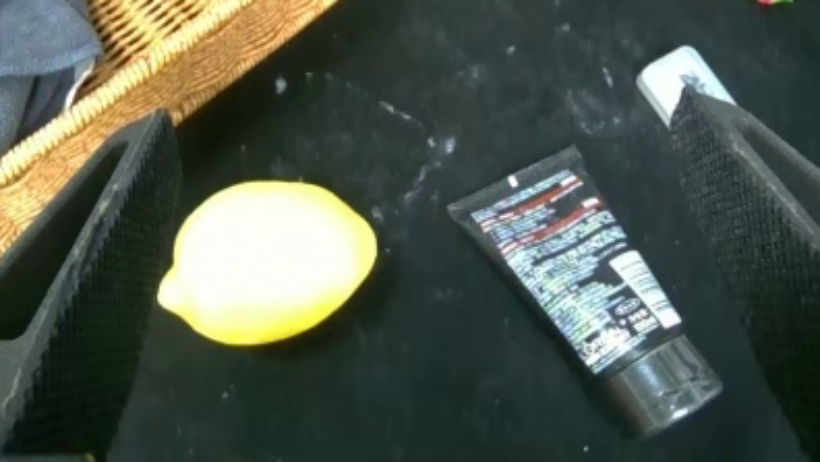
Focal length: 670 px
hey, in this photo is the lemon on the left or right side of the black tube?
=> left
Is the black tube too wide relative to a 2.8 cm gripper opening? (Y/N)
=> Y
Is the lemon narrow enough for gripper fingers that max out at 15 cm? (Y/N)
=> Y
